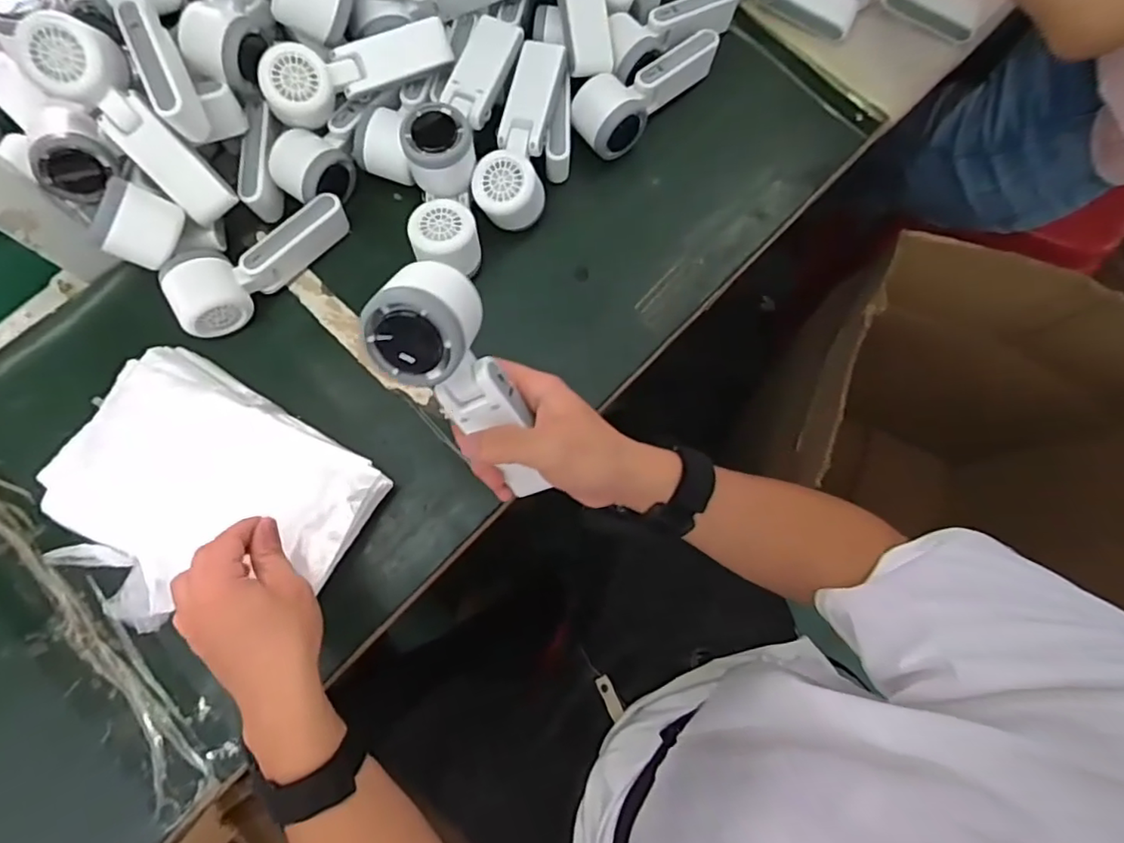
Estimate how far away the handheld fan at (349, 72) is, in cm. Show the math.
Endpoints: (262, 92), (453, 59)
Physical size ~ 17.0 cm
Apparent size = sqrt((453 - 262)**2 + (92 - 59)**2) = 194 px
Focal length ~ 590 px
Depth = focal length * physical size / apparent size = 590 * 17.0 / 194 = 51.7 cm
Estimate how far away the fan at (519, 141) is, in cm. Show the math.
Endpoints: (536, 41), (501, 229)
Physical size ~ 17.7 cm
Apparent size = sqrt((536 - 501)**2 + (229 - 41)**2) = 191 px
Depth = focal length * physical size / apparent size = 590 * 17.7 / 191 = 54.7 cm
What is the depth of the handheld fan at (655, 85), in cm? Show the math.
Endpoints: (590, 147), (710, 29)
Physical size ~ 16.3 cm
Apparent size = sqrt((710 - 590)**2 + (147 - 29)**2) = 168 px
Depth = focal length * physical size / apparent size = 590 * 16.3 / 168 = 57.2 cm
